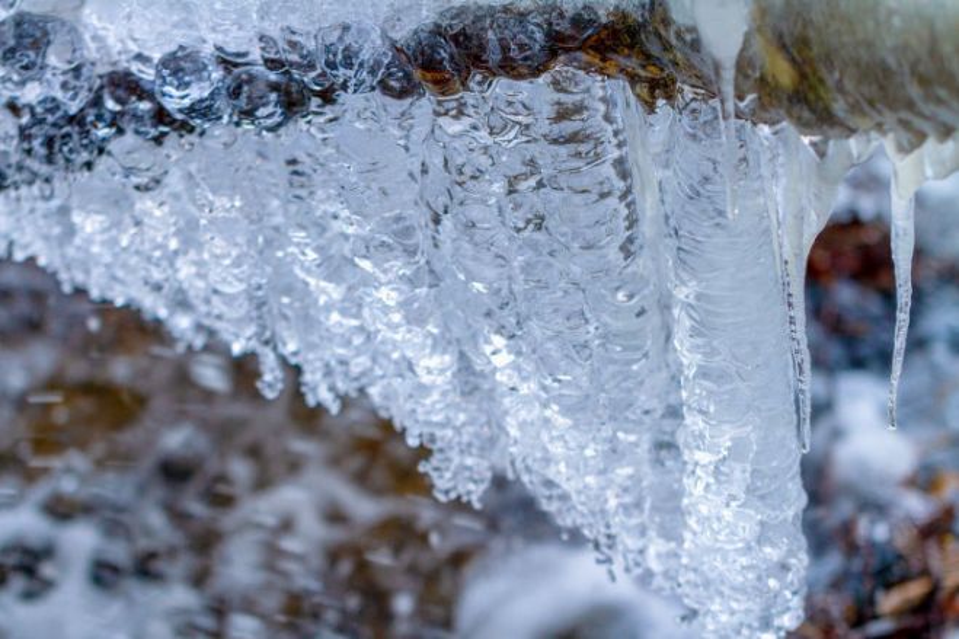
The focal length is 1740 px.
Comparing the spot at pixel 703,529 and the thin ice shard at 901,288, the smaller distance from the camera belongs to the thin ice shard at 901,288.
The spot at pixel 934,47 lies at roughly 19 in from the camera.
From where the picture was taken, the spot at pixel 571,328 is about 28 in away.
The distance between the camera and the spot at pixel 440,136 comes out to 25 in.
